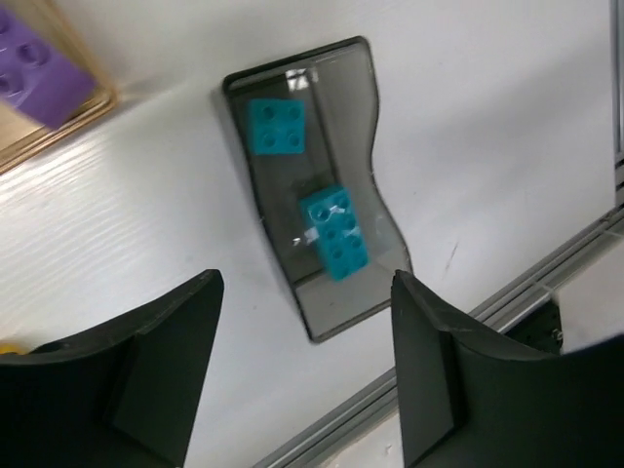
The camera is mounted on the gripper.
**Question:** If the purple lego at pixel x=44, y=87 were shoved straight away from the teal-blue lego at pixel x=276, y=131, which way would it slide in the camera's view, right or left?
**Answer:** left

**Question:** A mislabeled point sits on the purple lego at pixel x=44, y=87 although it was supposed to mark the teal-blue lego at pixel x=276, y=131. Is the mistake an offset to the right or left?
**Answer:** left

